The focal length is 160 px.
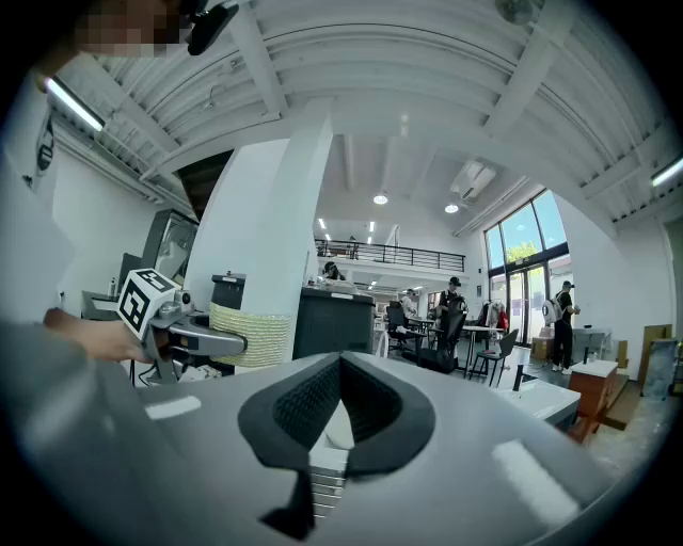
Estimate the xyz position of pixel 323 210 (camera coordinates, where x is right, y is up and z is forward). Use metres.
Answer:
(-0.698, 2.505, 6.092)

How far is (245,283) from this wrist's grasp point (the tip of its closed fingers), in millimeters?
730

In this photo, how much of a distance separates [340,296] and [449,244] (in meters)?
6.979

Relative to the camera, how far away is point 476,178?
137.63 inches

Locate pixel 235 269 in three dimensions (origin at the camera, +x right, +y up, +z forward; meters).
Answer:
(-0.786, 0.033, 1.063)

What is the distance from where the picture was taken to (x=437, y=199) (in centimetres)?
544.3

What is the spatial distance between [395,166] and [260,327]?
5.852m

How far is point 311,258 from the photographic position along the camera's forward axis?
3.249m

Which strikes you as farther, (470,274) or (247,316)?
(470,274)

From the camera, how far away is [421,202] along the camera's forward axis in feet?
19.161

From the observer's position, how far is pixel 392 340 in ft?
11.354

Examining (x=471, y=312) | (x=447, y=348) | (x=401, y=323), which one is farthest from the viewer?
(x=471, y=312)

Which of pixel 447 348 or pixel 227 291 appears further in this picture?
pixel 447 348

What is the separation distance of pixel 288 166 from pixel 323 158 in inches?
13.05

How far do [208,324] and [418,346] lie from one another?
1826 mm

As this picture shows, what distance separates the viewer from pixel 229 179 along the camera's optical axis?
3.728 ft

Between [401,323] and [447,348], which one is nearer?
[447,348]

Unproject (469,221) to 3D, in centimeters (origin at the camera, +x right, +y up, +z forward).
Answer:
(486.8, 200.7, 503.1)

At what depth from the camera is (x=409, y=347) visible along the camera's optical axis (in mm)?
3025

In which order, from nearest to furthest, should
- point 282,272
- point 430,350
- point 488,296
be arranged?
point 282,272
point 430,350
point 488,296

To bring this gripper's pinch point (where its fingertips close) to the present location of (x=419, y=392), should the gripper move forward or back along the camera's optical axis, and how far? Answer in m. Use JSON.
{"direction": "back", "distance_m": 0.054}

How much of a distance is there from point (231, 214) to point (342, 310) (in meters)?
1.137

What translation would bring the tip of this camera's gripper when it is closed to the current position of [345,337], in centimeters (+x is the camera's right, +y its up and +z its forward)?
(2.9, -33.2, 82.2)

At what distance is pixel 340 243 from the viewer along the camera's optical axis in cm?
655.1

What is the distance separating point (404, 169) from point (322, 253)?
429.3 centimetres

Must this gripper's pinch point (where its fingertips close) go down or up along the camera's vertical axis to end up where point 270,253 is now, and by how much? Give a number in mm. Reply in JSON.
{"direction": "up", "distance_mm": 149}

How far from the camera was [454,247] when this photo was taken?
19.538 ft
